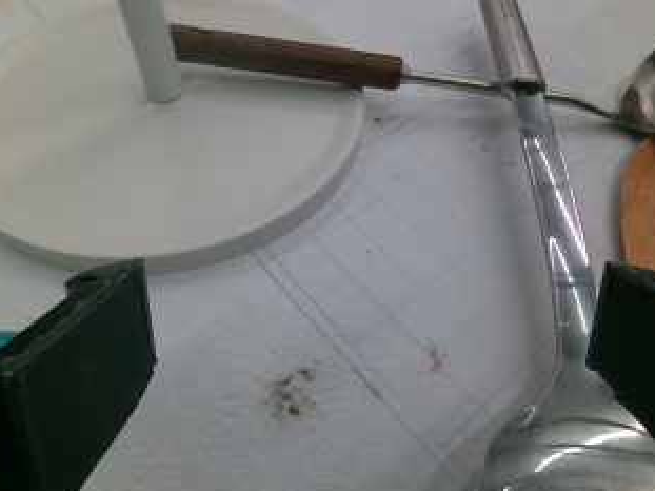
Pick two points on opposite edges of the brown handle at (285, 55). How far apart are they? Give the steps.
Physical size ≈ 1.7 cm
Opposite edges: (283, 73), (288, 40)
Size in pixels = √((288 - 283)² + (73 - 40)²) = 33 px
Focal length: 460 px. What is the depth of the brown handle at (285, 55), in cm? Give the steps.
Depth = focal length · physical size / size in pixels = 460 · 1.7 / 33 = 23.7 cm
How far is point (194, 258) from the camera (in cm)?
18.8
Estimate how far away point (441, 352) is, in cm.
17.6
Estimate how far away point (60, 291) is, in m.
0.184
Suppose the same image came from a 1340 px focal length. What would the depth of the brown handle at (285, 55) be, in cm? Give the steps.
Depth = focal length · physical size / size in pixels = 1340 · 1.7 / 33 = 69.0 cm
